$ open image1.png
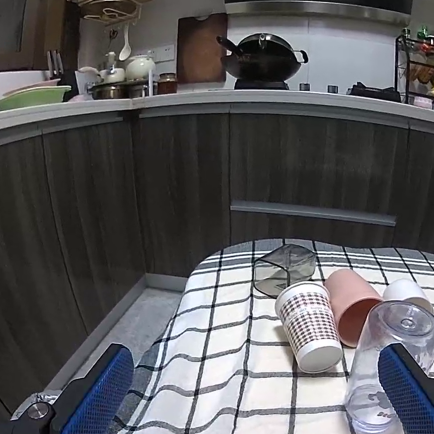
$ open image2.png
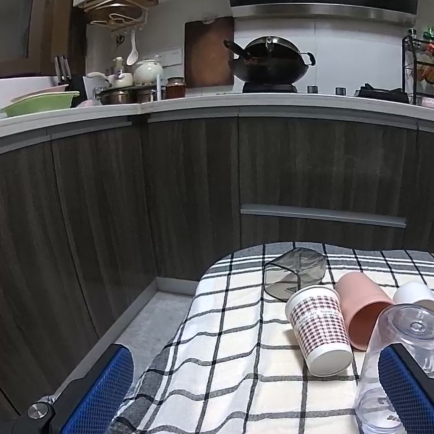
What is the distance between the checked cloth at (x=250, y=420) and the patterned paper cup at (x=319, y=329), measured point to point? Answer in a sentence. I'd say 12.4 cm.
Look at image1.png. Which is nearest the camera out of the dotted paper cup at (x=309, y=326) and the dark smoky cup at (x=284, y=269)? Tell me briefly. Closer: the dotted paper cup
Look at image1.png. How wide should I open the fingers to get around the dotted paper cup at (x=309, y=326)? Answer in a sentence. I'd estimate 5.9 cm.
